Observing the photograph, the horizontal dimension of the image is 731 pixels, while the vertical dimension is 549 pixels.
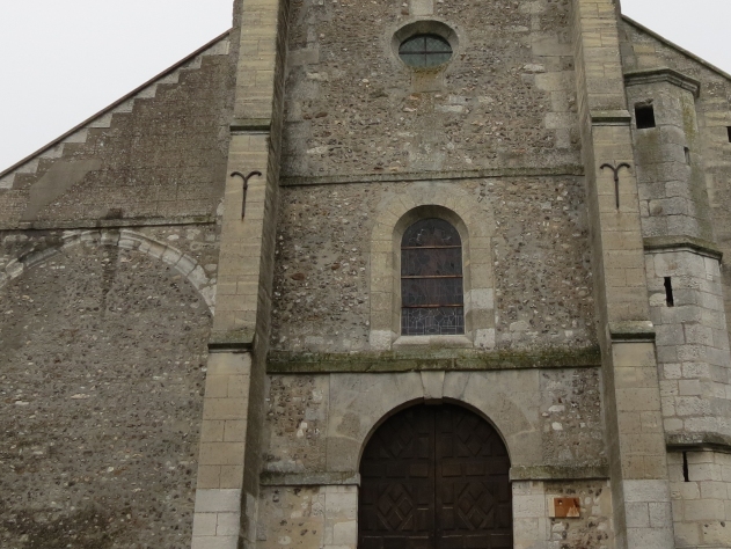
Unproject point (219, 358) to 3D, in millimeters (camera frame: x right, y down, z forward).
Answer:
(-1842, 1052, 13268)

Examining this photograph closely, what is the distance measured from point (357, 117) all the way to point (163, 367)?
15.4 ft

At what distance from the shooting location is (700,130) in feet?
52.2

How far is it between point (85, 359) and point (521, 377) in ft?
20.9

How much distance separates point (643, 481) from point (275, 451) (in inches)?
188

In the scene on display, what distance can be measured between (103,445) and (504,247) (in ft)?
20.5

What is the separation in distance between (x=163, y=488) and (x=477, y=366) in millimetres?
4603

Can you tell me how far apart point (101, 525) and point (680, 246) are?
28.7 ft

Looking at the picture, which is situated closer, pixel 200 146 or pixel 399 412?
pixel 399 412

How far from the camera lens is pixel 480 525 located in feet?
44.1

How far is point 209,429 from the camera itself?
42.4 ft

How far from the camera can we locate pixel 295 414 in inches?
547

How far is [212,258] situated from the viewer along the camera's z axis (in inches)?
616

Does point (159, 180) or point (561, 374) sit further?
point (159, 180)

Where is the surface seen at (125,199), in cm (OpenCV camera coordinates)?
(-377, -120, 1639)

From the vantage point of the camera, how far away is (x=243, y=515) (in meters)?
12.7

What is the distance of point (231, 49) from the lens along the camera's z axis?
17.2 meters

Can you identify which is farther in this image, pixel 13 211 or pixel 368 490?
pixel 13 211

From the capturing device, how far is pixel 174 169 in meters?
16.5

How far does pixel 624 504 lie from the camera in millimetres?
12157

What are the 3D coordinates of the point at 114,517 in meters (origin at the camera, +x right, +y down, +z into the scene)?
(-3.37, 3.26, 14.38)
